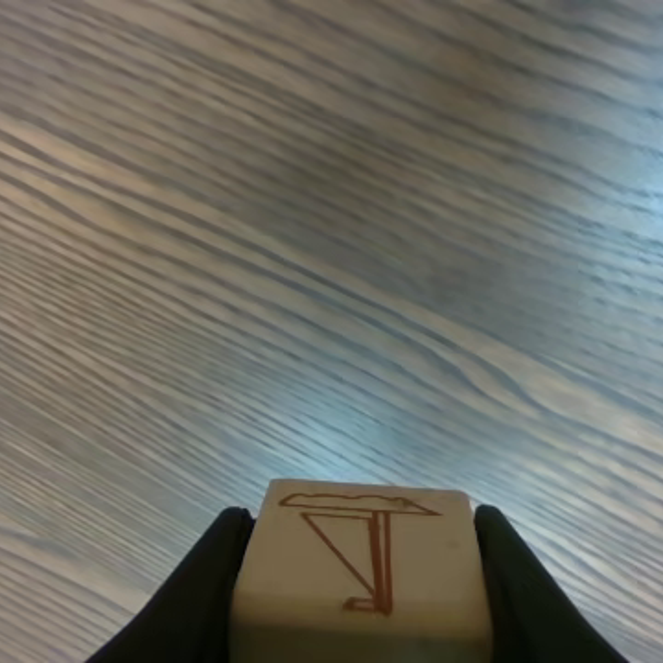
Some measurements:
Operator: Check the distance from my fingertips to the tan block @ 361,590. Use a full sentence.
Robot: The tan block @ 361,590 sits 0.023 metres from the gripper's fingertips.
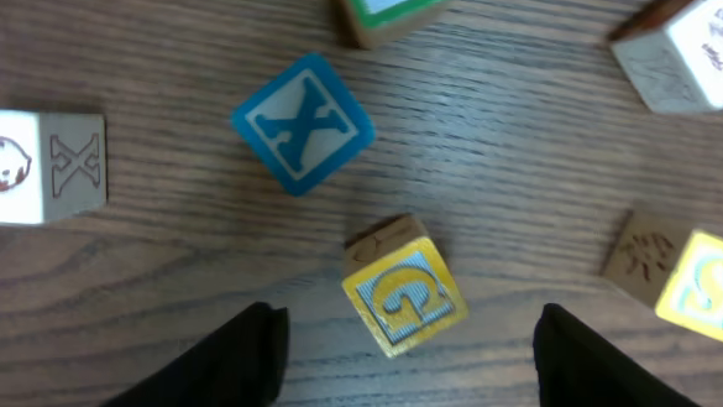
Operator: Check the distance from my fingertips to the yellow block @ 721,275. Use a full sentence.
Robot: The yellow block @ 721,275 sits 0.112 metres from the gripper's fingertips.
